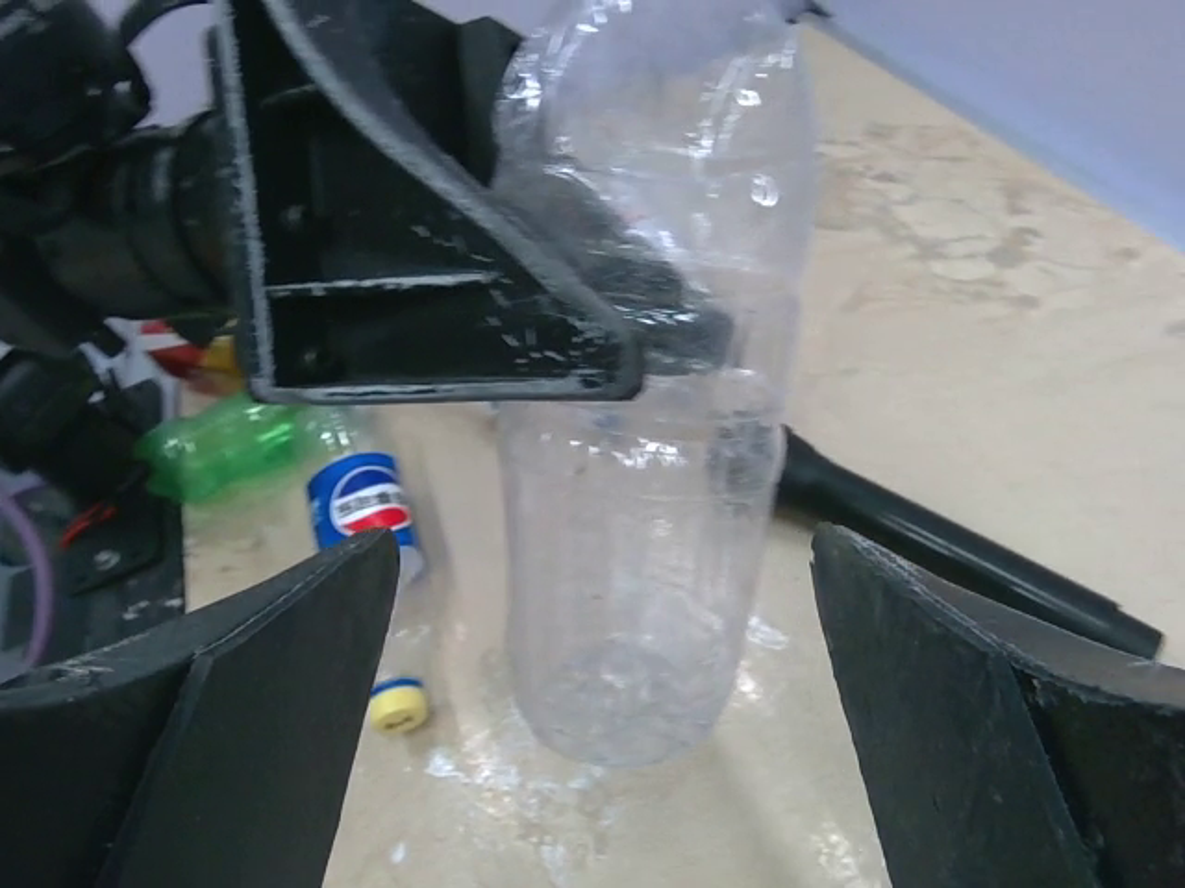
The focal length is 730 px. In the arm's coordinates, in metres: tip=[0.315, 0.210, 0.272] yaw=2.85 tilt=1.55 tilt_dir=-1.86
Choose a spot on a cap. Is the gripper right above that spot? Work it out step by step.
Cap: at (397, 711)
Going straight down, the gripper lands at: (607, 559)
Offset right in the image ≈ -0.156 m
Offset up in the image ≈ 0.049 m, ignoring height (the point only appears below the landing spot because of the viewpoint)
Image right, in the arm's axes = (cos(yaw), sin(yaw)) = (cos(2.85), sin(2.85)) = (-0.958, 0.287)
Image up, in the arm's axes = (-sin(yaw), cos(yaw)) = (-0.287, -0.958)
Move = offset right * image right + offset up * image up = -0.156 * (-0.958, 0.287) + 0.049 * (-0.287, -0.958) = (0.135, -0.092) m
Target = tip + move = (0.315, 0.210) + (0.135, -0.092) = (0.450, 0.118) m
Length of the move = sqrt(0.135^2 + (-0.092)^2) = 0.163 m
Lined up (within 0.02 m)? 0.163 >= 0.02, so no
